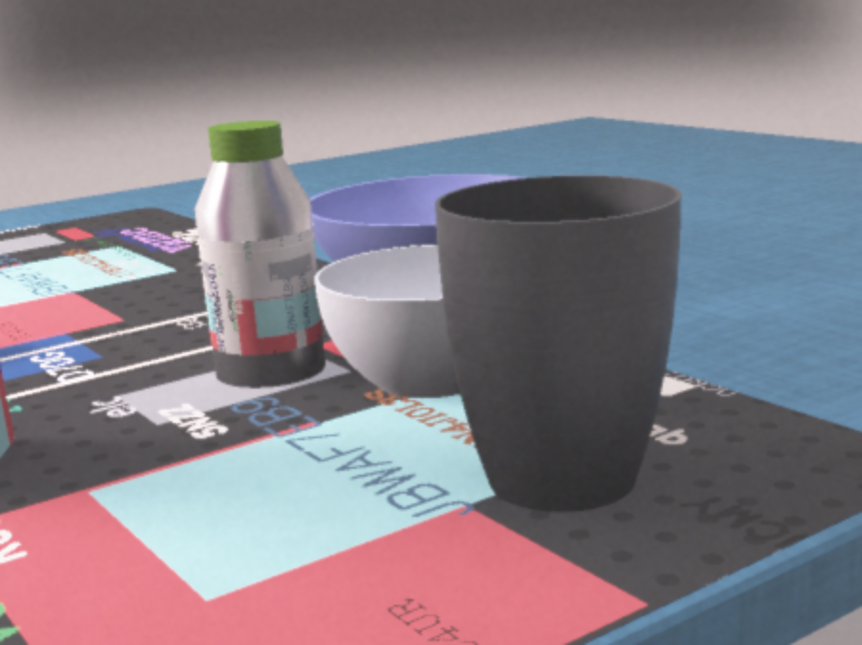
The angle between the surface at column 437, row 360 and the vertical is 26°.
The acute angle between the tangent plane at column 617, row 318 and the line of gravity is 4°.
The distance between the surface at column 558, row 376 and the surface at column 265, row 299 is 17.9 centimetres.
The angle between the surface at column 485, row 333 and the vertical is 5°.
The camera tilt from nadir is 73°.
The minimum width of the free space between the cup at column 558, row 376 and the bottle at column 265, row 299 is 11.4 centimetres.
